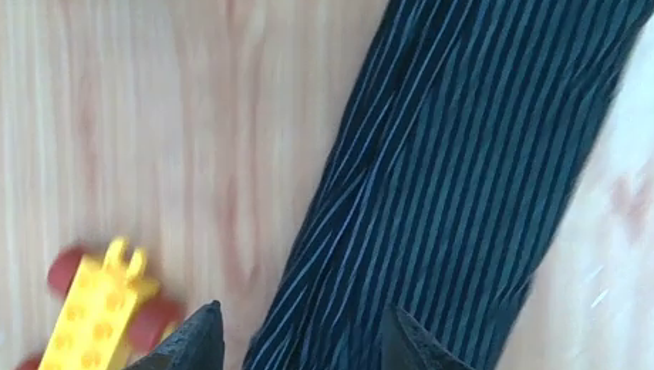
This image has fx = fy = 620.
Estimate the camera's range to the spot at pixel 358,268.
9.8 in

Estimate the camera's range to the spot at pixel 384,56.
9.5 in

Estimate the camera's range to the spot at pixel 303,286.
10.1 in

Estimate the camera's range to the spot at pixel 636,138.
9.1 in

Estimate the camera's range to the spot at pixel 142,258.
10.6 in

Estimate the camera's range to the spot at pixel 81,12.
11.6 in

